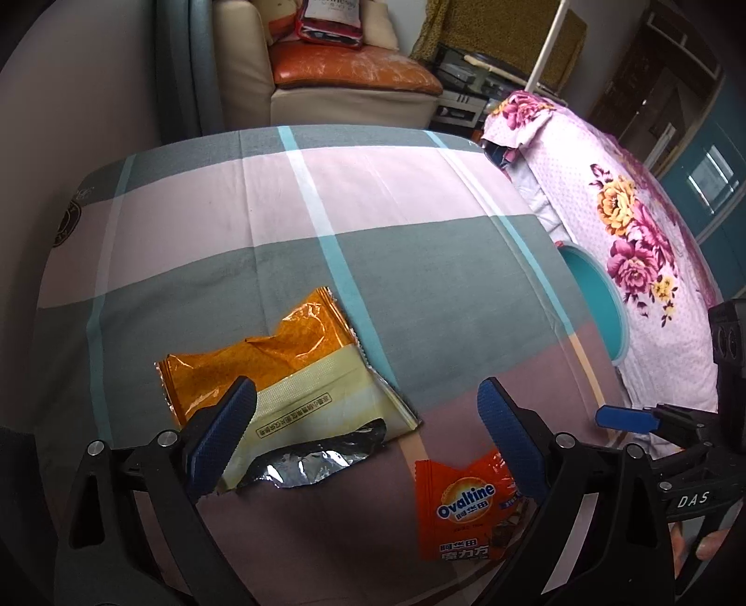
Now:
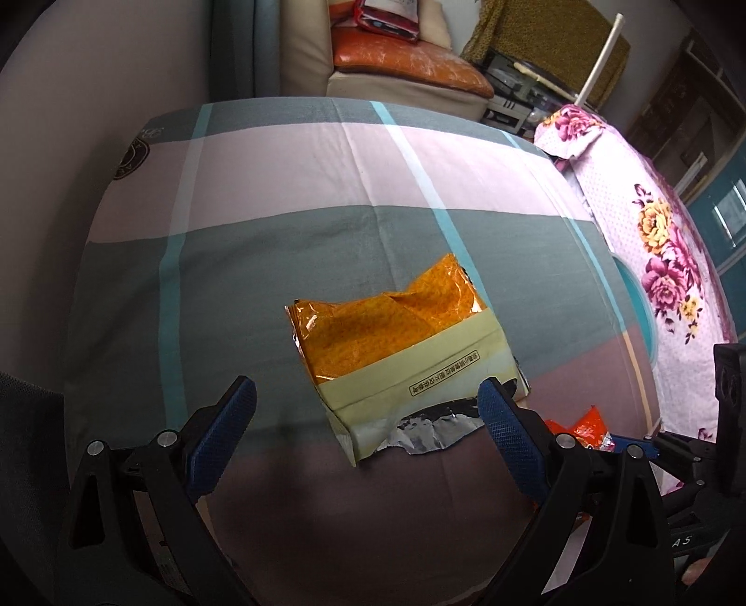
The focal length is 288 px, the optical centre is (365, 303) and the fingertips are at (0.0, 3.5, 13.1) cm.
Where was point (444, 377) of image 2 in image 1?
[291, 421]
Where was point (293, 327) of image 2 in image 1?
[164, 379]
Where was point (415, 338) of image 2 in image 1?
[271, 382]
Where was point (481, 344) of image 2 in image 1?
[334, 386]
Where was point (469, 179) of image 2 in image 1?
[370, 194]
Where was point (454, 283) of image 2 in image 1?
[318, 321]
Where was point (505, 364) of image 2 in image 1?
[365, 404]
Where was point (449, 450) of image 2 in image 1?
[320, 485]
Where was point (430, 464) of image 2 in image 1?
[304, 497]
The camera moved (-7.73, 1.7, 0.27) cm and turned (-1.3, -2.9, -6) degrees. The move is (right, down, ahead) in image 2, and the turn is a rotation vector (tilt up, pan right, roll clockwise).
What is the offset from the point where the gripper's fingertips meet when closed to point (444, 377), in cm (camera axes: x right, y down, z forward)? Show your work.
Match in image 1: (291, 421)
Lens distortion: too large to triangulate
Depth by eye ≈ 13.6 cm
Right of the camera ≈ 3.9 cm
Down from the camera ≈ 3.7 cm
From the fingertips = (right, down, depth) - fingertips = (3.9, 3.7, 13.6) - (0.0, 3.5, 13.1) = (3.9, 0.2, 0.5) cm
Is that point where the fingertips would close? maybe
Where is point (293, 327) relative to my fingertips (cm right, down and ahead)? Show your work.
Match in image 1: (164, 379)
Lens distortion: too large to triangulate
Depth by eye ≈ 13.6 cm
Right of the camera = (x - centre x) × depth / focal length = (293 - 365) × 13.6 / 288 = -3.4 cm
Down from the camera = (y - centre y) × depth / focal length = (327 - 303) × 13.6 / 288 = 1.1 cm
From the fingertips = (right, down, depth) - fingertips = (-3.4, 1.1, 13.6) - (0.0, 3.5, 13.1) = (-3.4, -2.4, 0.5) cm
Is that point where the fingertips would close? no
